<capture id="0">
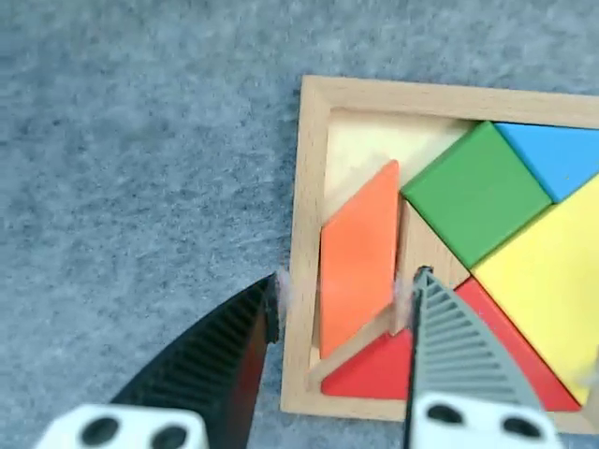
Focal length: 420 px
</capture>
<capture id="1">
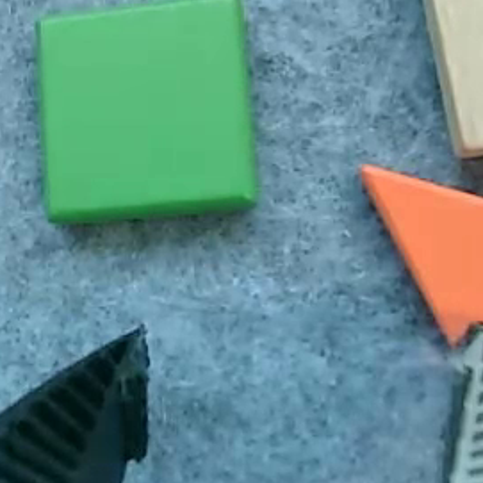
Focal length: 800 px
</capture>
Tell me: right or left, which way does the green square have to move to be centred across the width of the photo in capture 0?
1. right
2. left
2.
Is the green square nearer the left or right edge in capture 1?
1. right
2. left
2.
